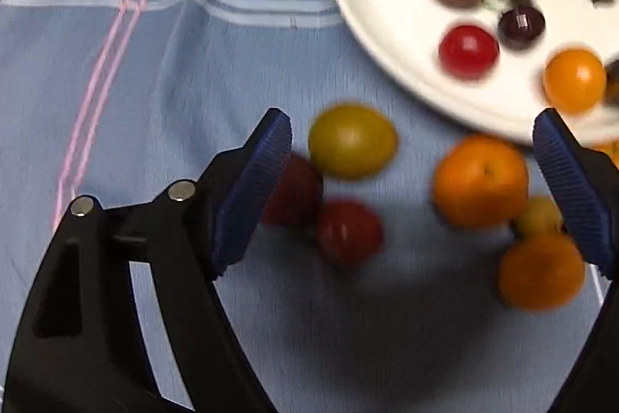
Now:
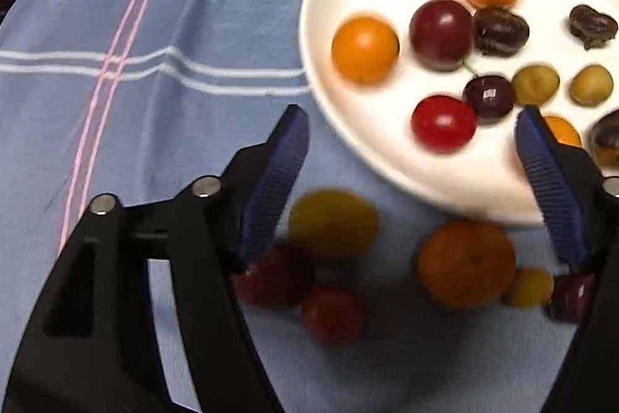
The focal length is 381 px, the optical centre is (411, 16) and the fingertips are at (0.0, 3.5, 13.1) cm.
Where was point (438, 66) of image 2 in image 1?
[459, 0]
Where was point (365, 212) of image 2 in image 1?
[388, 124]
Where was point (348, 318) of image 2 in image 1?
[364, 234]
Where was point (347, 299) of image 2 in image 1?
[364, 215]
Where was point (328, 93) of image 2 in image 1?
[355, 16]
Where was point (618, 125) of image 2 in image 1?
out of view
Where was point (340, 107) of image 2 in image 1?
[366, 28]
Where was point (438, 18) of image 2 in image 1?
out of view
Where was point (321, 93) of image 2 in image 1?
[349, 15]
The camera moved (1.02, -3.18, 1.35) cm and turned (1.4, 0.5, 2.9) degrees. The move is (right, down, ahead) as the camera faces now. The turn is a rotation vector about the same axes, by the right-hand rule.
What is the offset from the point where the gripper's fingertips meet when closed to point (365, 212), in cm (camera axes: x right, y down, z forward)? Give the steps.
Same point in image 1: (388, 124)
Lens distortion: too large to triangulate
Depth by eye ≈ 15.0 cm
Right of the camera ≈ -2.0 cm
Down from the camera ≈ 8.6 cm
Offset = (right, down, depth) - fingertips = (-2.0, 8.6, 15.0) - (0.0, 3.5, 13.1) = (-2.0, 5.1, 1.9) cm
Would closing now pinch that exact spot? no
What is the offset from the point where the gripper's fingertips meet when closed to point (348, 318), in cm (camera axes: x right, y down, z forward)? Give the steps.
Same point in image 1: (364, 234)
Lens distortion: too large to triangulate
Depth by eye ≈ 11.7 cm
Right of the camera ≈ -2.6 cm
Down from the camera ≈ 12.3 cm
Offset = (right, down, depth) - fingertips = (-2.6, 12.3, 11.7) - (0.0, 3.5, 13.1) = (-2.6, 8.8, -1.4) cm
Would closing now pinch that exact spot? no
